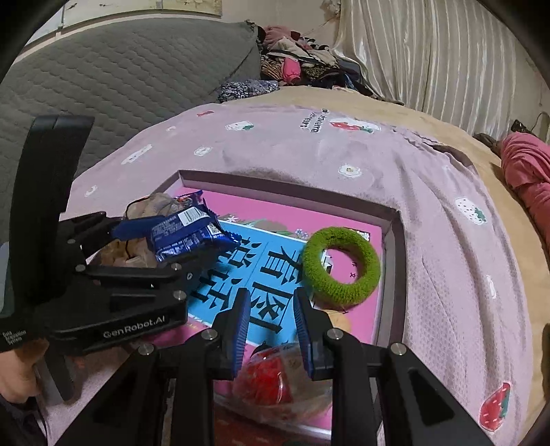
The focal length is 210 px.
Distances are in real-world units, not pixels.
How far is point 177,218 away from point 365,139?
0.413 m

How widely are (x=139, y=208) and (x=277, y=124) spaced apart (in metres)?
0.388

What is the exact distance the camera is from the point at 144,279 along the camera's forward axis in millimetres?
103

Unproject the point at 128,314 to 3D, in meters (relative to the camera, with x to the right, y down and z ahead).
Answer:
(-0.068, 0.036, 0.078)

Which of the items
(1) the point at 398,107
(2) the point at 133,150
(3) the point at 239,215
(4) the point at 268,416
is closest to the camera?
(4) the point at 268,416

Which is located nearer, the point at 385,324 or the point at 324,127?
the point at 385,324

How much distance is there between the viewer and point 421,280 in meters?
0.169

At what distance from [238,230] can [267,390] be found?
0.173m

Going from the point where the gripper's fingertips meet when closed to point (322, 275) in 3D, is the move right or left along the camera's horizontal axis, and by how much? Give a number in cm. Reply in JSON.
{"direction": "right", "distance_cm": 3.9}

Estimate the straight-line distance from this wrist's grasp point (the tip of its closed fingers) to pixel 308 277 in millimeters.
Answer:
52

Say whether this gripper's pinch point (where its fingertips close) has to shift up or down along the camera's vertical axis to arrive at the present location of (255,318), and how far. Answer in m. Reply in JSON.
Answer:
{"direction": "down", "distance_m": 0.028}

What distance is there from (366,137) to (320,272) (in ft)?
1.264

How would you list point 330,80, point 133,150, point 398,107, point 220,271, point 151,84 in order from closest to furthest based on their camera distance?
point 220,271 → point 133,150 → point 151,84 → point 398,107 → point 330,80

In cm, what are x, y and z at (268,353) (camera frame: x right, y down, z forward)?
(-0.3, 6.7, 11.1)

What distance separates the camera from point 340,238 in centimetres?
19.8

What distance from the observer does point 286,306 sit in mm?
172

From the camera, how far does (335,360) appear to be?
2.54 inches

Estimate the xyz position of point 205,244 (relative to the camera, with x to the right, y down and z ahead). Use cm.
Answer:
(-5.2, 0.3, 15.7)

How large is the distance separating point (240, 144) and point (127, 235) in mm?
290

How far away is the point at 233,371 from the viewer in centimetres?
6.3

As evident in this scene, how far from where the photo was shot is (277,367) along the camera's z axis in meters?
0.096

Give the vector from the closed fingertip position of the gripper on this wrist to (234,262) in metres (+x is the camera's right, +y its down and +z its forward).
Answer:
(-0.038, -0.014, 0.074)

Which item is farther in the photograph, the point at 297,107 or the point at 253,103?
the point at 253,103

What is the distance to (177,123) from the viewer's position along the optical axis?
21.26 inches

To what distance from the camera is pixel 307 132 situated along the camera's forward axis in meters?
0.414

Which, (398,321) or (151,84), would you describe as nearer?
(398,321)

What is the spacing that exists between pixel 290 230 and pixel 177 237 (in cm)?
12.0
